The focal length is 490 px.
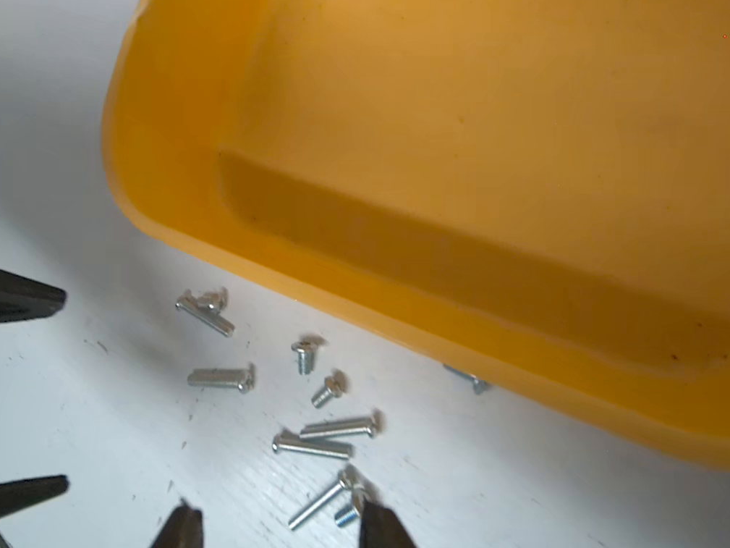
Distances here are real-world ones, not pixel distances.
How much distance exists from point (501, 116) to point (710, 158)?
64 millimetres

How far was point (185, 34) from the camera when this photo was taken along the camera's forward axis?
20.1 cm

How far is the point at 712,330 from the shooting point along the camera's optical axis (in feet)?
0.57

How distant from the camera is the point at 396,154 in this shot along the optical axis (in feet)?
0.68

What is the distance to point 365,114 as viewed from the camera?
0.701ft

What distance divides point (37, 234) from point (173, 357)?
0.422 ft

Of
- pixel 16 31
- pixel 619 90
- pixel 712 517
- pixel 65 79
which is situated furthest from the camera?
pixel 16 31

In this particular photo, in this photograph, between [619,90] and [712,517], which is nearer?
[712,517]

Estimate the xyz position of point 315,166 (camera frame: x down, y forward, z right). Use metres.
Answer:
(-0.045, 0.217, -0.023)

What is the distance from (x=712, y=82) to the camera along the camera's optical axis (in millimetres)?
183

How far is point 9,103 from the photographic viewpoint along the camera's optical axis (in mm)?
288

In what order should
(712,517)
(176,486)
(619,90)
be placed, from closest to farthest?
(712,517)
(619,90)
(176,486)

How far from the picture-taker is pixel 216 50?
22.0 centimetres

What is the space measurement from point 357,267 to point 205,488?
0.12m

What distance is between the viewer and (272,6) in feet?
0.77

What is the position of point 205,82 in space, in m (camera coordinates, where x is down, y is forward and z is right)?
(-0.085, 0.219, -0.076)

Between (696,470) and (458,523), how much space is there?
0.07 metres

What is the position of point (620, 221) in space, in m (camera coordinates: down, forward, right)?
(-0.017, 0.185, 0.083)

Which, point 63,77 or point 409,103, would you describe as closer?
point 409,103

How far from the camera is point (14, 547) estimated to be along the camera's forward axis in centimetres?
23.7

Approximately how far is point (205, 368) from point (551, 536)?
0.14 m

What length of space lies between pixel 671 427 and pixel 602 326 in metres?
0.07

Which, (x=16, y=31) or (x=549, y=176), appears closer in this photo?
(x=549, y=176)
